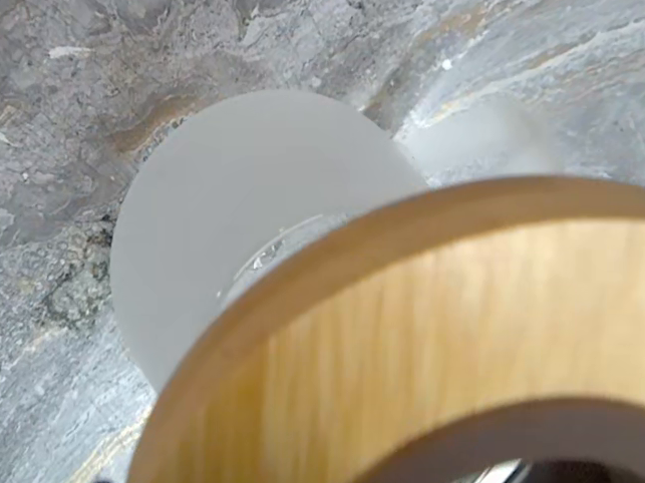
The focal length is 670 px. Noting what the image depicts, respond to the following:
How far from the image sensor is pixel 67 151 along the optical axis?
201mm

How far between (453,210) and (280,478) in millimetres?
33

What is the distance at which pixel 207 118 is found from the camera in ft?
0.689

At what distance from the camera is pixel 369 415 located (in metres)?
0.077

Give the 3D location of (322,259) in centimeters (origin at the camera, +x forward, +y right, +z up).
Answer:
(7.8, -0.1, -0.1)

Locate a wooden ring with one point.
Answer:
[491,325]

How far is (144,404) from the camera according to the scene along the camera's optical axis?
0.768 ft

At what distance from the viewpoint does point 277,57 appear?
0.705 ft

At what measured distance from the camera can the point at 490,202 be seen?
7.7 centimetres

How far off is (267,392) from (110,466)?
18.5cm

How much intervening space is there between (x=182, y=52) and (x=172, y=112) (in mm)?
18

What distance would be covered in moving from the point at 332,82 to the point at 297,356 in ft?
0.536

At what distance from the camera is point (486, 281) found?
0.243ft

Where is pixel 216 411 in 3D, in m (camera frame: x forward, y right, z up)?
(0.074, -0.012, -0.016)

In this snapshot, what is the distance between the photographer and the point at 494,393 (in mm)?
79
